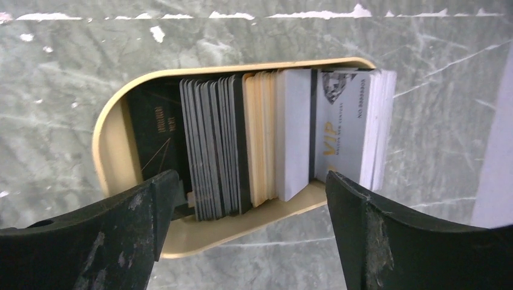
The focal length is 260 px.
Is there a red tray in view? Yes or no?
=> No
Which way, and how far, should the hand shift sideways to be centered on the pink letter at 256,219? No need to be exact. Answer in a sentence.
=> I can't see the pink letter here.
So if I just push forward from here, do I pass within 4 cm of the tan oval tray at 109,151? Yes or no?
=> No
